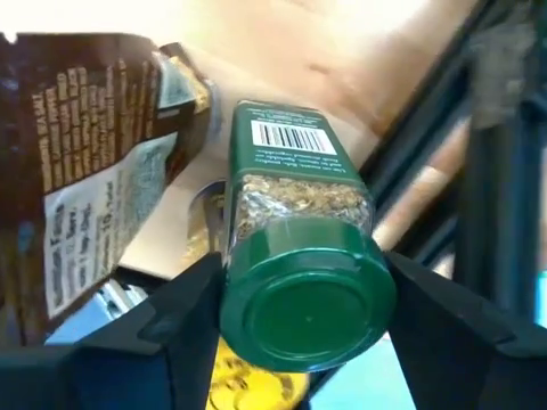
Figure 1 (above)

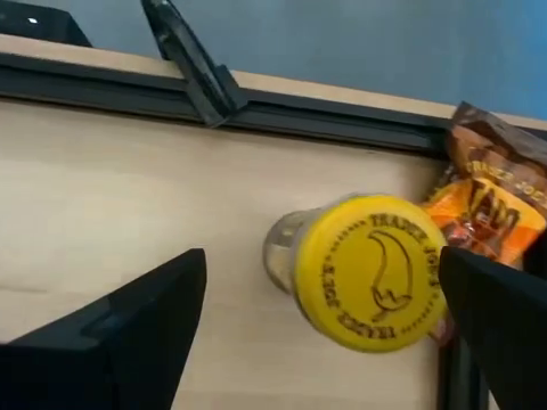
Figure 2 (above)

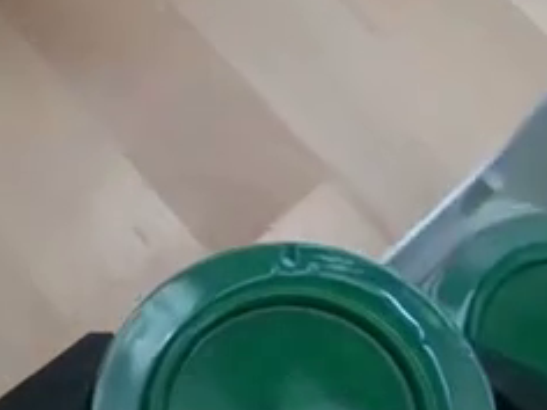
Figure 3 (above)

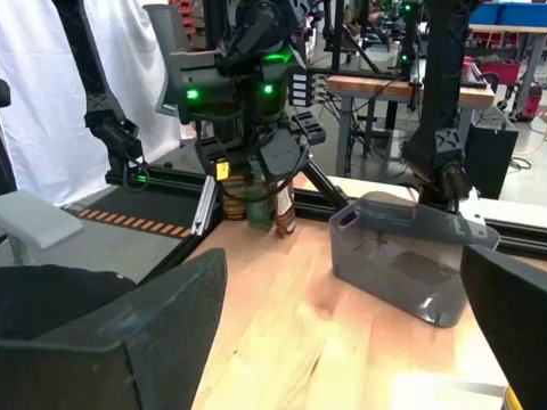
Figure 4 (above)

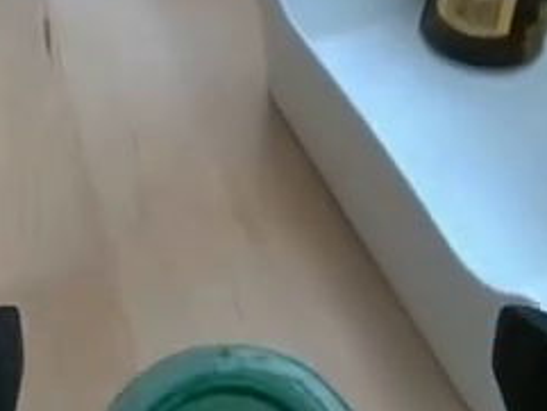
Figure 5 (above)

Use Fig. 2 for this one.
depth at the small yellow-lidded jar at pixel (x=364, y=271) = 11.1 cm
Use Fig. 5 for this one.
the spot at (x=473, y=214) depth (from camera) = 26.7 cm
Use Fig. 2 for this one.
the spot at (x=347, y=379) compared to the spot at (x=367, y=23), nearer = the spot at (x=347, y=379)
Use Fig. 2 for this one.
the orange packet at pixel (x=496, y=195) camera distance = 19.4 cm
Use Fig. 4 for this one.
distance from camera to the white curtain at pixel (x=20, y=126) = 227.1 cm
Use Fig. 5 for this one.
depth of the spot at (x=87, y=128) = 29.0 cm
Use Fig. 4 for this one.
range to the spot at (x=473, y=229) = 48.6 cm
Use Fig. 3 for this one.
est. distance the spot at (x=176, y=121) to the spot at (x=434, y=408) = 17.1 cm
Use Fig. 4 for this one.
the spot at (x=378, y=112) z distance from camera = 325.3 cm
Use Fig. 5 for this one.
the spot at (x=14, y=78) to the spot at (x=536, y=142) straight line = 21.1 cm
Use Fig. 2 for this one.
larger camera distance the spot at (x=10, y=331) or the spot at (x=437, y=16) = the spot at (x=437, y=16)
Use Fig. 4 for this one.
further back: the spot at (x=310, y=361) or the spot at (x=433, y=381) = the spot at (x=310, y=361)
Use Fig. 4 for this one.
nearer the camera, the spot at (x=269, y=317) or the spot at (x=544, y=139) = the spot at (x=269, y=317)
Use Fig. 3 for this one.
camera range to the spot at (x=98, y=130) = 23.3 cm
